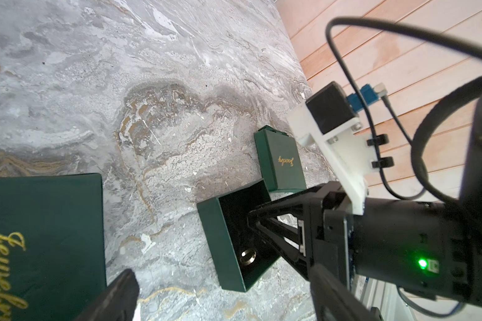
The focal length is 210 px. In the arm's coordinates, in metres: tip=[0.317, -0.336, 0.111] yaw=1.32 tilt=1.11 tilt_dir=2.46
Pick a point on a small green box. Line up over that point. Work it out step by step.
Small green box: at (279, 160)
Where the gripper would land: (143, 275)
Offset right in the picture ≈ 0.165 m
Offset up in the picture ≈ 0.135 m
Picture right, in the arm's axes = (cos(yaw), sin(yaw)) = (cos(1.32), sin(1.32)) = (0.248, 0.969)
Picture up, in the arm's axes = (-sin(yaw), cos(yaw)) = (-0.969, 0.248)
Move = offset right × picture right + offset up × picture up = 0.165 × (0.248, 0.969) + 0.135 × (-0.969, 0.248) = (-0.090, 0.193) m
Goal = tip + move = (0.317, -0.336) + (-0.090, 0.193) = (0.227, -0.143) m
Length of the move = √((-0.090)² + 0.193²) = 0.213 m
Lined up before moving (within 0.02 m)? 0.213 ≥ 0.02, so no
